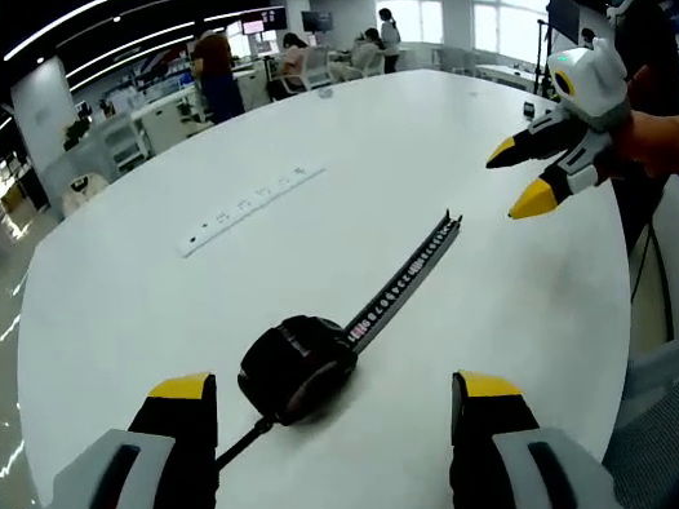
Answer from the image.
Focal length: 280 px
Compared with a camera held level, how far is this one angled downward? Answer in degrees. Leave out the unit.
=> 46
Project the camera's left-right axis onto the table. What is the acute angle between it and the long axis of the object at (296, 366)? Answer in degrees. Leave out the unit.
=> 46
